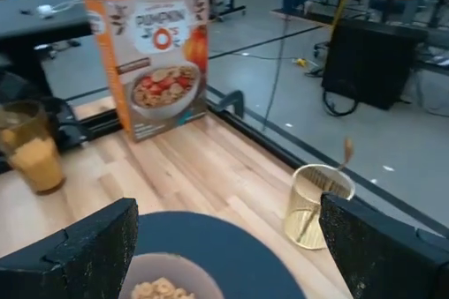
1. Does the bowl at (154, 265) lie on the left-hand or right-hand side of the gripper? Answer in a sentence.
To reach the bowl at (154, 265), the hand has to go left.
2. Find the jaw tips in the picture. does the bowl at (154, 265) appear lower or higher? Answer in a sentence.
In the picture, the bowl at (154, 265) appears lower than the jaw tips.
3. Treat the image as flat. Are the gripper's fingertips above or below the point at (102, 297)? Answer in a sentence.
In the image, the gripper's fingertips are above the point at (102, 297).
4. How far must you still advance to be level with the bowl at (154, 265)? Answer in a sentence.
The fingertips would draw even with the bowl at (154, 265) after a forward move of 18.9 cm.
